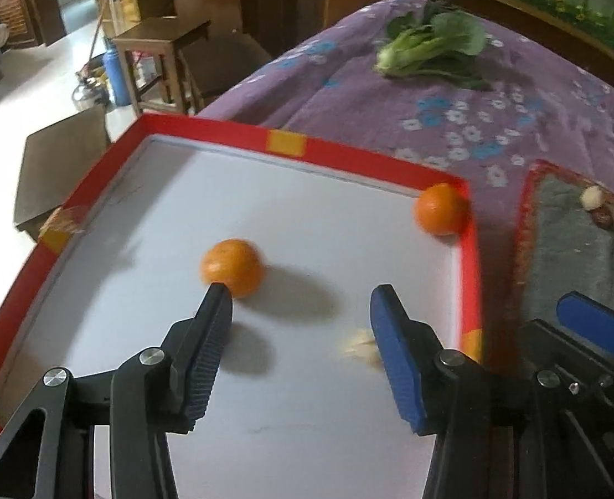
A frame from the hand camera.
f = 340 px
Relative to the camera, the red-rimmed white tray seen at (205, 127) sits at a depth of 243 mm.
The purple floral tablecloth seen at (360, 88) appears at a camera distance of 340 mm.
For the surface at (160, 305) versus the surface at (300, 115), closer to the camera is the surface at (160, 305).
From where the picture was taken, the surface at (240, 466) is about 139 mm away.
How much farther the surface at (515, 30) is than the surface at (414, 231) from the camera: 690 mm.
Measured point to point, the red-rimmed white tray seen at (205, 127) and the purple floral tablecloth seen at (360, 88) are 187 mm apart.
